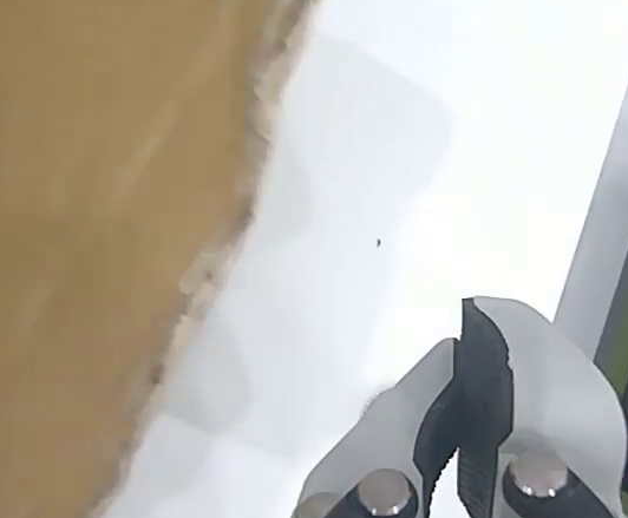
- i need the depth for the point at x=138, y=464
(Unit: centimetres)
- Around 32.0 centimetres.
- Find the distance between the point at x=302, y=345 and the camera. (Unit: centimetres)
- About 32.7 centimetres.
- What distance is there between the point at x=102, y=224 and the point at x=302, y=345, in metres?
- Roughly 0.210 metres.
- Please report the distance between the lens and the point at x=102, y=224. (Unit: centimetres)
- Its depth is about 12.7 centimetres.
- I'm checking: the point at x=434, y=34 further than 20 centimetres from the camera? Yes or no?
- yes
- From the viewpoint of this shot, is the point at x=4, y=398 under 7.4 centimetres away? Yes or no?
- no
